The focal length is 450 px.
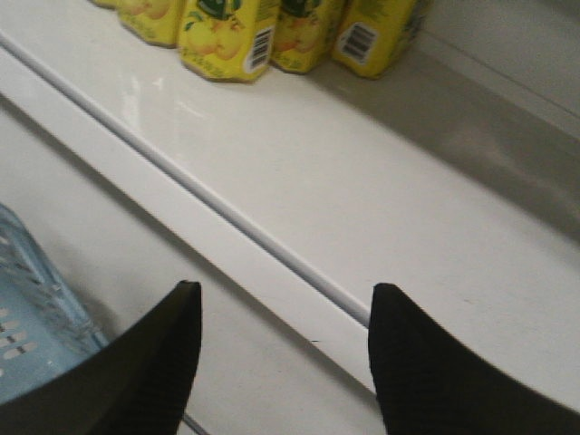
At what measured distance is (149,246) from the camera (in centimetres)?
59.0

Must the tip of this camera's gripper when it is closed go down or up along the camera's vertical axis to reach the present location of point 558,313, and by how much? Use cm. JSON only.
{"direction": "down", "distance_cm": 3.7}

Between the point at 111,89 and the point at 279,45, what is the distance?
0.138 meters

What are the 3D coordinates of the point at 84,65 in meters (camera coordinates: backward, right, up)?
(-0.306, -0.138, 0.092)

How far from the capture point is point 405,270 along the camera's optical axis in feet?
0.858

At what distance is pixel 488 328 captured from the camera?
0.807 ft

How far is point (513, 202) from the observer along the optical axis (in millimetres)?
343

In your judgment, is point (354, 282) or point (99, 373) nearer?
point (99, 373)

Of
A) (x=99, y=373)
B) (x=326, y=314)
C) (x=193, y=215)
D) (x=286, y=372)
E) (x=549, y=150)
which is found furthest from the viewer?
(x=286, y=372)

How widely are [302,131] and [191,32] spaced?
4.07 inches

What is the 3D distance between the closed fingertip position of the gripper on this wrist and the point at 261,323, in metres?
0.447

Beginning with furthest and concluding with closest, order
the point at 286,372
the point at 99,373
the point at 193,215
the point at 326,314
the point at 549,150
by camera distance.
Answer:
the point at 286,372 > the point at 549,150 > the point at 193,215 > the point at 326,314 > the point at 99,373

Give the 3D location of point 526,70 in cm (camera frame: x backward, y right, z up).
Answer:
(-45.2, 23.5, 13.1)

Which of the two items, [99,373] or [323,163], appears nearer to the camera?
[99,373]

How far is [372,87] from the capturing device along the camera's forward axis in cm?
41.1

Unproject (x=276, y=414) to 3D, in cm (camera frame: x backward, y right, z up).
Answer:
(-48.2, -1.4, -22.7)

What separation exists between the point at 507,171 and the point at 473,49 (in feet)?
0.533

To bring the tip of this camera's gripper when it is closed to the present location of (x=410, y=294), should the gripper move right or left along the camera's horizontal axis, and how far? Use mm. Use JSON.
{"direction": "right", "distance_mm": 66}

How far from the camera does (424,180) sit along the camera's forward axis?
331mm

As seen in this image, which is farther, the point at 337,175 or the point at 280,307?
the point at 337,175

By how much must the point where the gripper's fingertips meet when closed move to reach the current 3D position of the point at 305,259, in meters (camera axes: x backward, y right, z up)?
(-0.126, 0.009, -0.002)

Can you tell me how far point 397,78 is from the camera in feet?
1.432

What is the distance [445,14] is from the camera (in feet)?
1.524

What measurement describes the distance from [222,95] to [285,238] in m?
0.134

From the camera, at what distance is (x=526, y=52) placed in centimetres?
44.4

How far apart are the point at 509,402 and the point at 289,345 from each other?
19.39 inches

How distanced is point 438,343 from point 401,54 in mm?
418
